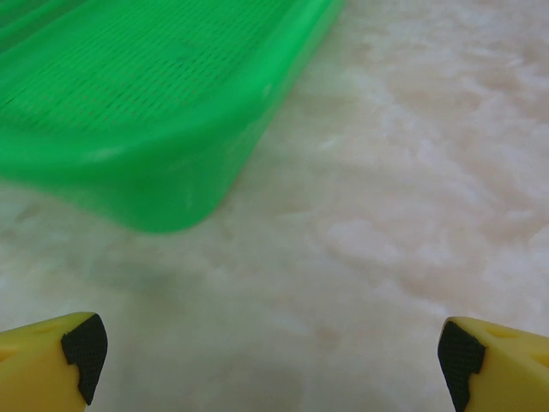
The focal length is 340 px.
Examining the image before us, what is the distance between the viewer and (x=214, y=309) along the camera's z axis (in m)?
0.157

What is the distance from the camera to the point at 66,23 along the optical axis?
0.907 feet

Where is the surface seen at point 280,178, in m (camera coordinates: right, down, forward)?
(0.007, -0.018, 0.204)

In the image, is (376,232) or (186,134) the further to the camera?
(376,232)

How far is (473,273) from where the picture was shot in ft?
0.557

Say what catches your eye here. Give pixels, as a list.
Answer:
- green mesh basket (154, 112)

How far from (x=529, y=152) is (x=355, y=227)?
5.47 inches

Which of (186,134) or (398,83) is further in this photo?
(398,83)

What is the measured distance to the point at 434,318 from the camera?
15.6 centimetres

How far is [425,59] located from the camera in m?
0.282

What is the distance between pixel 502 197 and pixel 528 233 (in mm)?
25

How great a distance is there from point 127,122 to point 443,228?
203 millimetres

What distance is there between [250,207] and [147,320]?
0.078m

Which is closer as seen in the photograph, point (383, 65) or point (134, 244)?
point (134, 244)

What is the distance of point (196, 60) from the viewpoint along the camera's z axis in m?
0.262

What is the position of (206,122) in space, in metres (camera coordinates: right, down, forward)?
(-0.016, -0.022, 0.088)

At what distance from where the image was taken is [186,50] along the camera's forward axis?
0.886ft

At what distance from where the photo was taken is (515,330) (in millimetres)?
80
